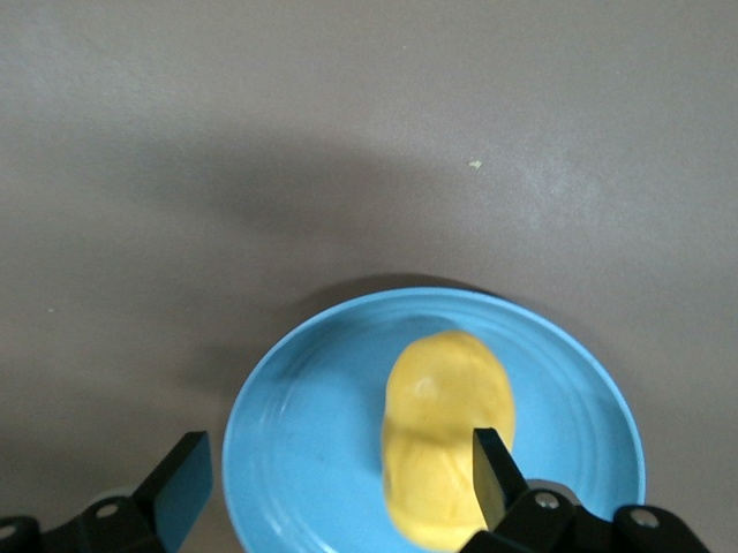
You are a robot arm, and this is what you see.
Q: How far ahead of the fingertips, along the approach axis, is the light-blue plate at pixel 300,427?
A: about 58 mm
Q: Depth estimate for the potato at pixel 447,444, please.
A: about 168 mm
Q: How far is the potato at pixel 447,444 displaced vertically from the end effector's aim, in the end effector frame?
A: down: 4 mm
Q: Say whether the arm needs to shift left or right to align with the potato at pixel 447,444.
A: right
